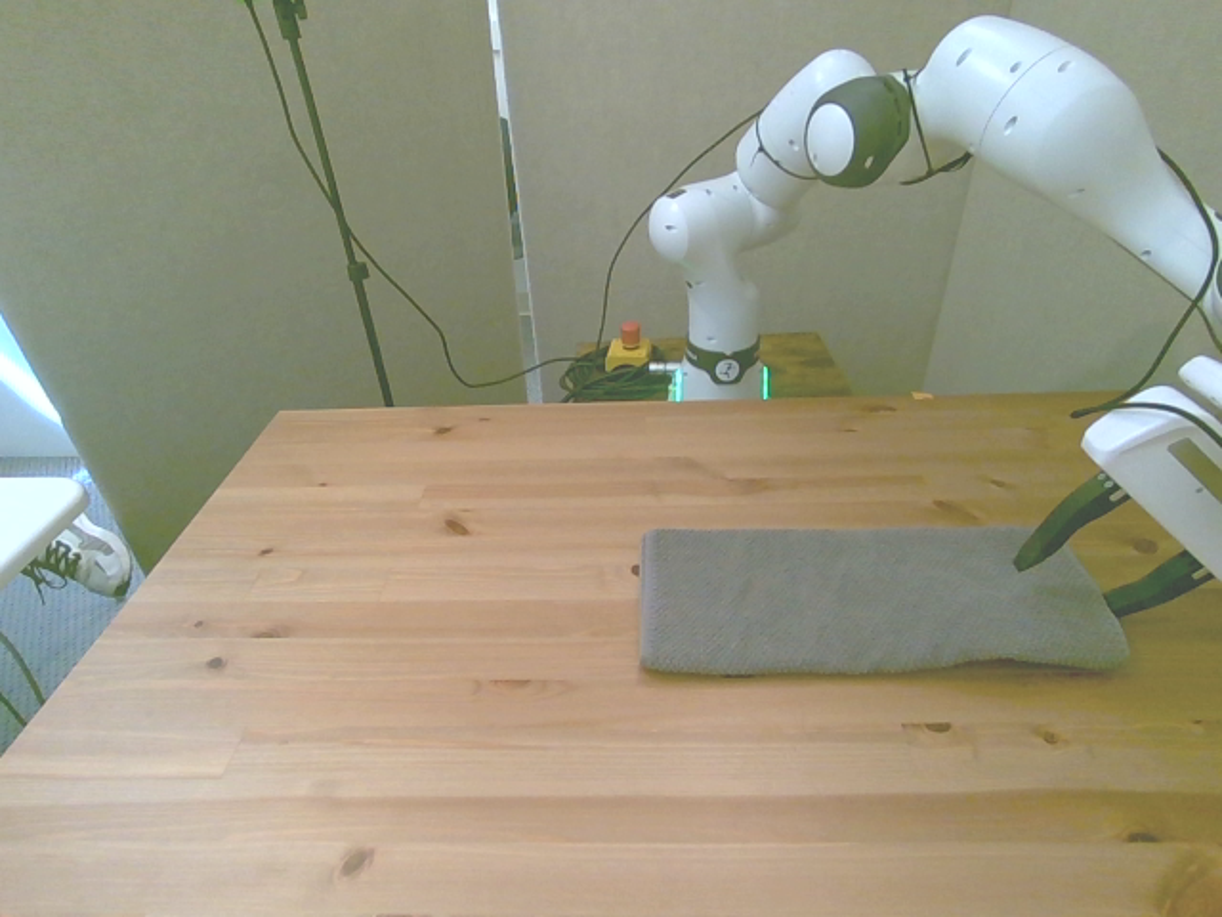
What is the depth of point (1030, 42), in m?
0.637
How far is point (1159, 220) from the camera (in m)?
0.656
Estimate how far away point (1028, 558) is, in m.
0.603
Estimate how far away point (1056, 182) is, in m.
0.646
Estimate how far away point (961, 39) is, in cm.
67.5
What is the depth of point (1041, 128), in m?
0.624
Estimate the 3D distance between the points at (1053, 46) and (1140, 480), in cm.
37.4
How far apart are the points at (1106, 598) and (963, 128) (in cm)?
43.8
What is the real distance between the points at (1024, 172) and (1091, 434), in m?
0.254
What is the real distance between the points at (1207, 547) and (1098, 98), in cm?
36.7
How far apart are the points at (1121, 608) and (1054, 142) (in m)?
0.391
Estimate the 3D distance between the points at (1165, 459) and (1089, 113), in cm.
29.1
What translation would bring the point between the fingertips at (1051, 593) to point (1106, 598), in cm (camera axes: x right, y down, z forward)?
4.8, 0.5, 0.2
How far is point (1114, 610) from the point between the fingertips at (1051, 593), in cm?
4.8
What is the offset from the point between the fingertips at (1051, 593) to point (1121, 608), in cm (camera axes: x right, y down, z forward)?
5.0, 1.0, -1.4
